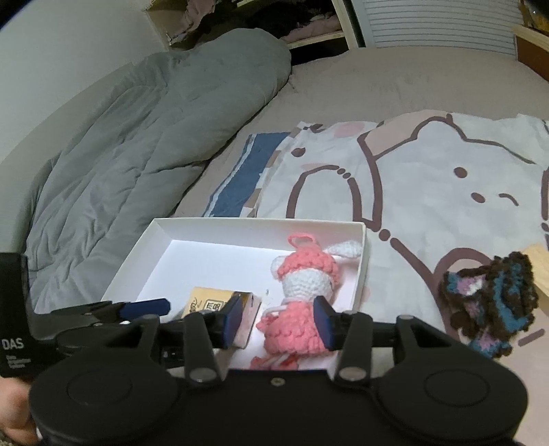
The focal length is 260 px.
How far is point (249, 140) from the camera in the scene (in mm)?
502

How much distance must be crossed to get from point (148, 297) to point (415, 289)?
0.33m

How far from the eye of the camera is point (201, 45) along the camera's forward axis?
29.25 inches

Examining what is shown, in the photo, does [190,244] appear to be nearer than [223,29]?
Yes

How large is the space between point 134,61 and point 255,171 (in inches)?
37.04

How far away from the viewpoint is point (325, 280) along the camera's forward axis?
0.20 metres

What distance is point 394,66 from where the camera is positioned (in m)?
0.54

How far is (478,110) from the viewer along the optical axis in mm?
315

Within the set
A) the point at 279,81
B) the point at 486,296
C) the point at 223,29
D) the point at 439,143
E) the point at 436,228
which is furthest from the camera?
the point at 223,29

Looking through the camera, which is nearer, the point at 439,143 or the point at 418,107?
the point at 439,143

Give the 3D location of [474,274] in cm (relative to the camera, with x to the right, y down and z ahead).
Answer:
(15.7, 2.9, 16.2)

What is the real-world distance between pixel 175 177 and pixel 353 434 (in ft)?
1.62

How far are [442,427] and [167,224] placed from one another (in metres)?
0.38

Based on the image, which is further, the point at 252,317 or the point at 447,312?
the point at 252,317

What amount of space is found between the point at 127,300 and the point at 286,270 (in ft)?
0.84

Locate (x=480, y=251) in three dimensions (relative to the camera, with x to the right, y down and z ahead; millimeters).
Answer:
(191, 13, 189)

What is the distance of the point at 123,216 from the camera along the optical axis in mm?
379

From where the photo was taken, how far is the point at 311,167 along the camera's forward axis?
0.36m

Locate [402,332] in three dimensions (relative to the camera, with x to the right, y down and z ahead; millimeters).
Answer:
(41, 32, 75)

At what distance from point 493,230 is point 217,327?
0.27m

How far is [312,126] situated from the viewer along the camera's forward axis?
421mm

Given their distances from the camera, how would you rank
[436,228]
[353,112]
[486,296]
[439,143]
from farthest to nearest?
[353,112] > [439,143] > [436,228] > [486,296]

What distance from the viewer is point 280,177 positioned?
0.36m
